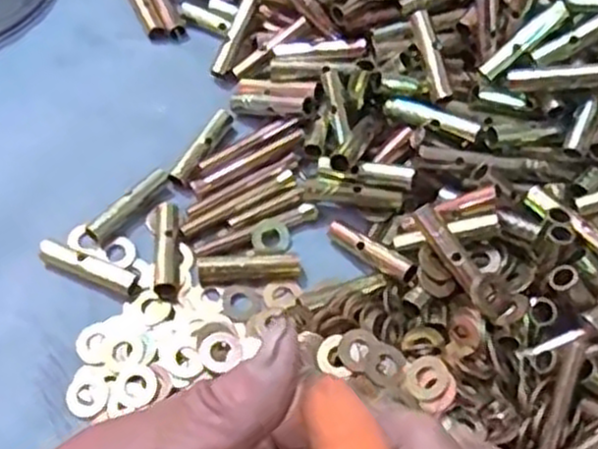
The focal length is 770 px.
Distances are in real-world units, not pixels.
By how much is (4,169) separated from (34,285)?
61 millimetres

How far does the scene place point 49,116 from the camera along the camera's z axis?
36.0 cm

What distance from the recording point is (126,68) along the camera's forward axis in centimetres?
38.1

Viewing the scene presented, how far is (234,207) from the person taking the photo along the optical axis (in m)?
0.34

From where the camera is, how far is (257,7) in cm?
39.1

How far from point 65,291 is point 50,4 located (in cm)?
16.9

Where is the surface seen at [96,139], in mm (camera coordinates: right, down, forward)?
(-93, -39, 353)

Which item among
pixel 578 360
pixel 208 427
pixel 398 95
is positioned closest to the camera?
pixel 208 427

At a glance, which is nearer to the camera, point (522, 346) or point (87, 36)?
point (522, 346)

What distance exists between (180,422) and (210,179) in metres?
0.17

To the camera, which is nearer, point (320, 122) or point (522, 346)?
point (522, 346)

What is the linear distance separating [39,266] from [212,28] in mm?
154

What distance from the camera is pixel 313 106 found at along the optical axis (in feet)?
1.16

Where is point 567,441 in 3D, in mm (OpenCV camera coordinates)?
(95, 77, 278)

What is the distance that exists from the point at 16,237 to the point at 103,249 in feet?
0.13

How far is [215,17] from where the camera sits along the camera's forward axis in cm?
39.9

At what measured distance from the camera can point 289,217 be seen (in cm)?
34.2

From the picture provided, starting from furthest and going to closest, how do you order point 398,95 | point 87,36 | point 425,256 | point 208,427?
point 87,36 → point 398,95 → point 425,256 → point 208,427

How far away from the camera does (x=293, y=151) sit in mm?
357

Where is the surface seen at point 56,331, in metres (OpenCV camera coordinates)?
(-0.098, 0.043, 0.310)

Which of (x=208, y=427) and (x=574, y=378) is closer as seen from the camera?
(x=208, y=427)

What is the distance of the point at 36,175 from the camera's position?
1.124ft

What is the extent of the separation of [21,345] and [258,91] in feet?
0.52
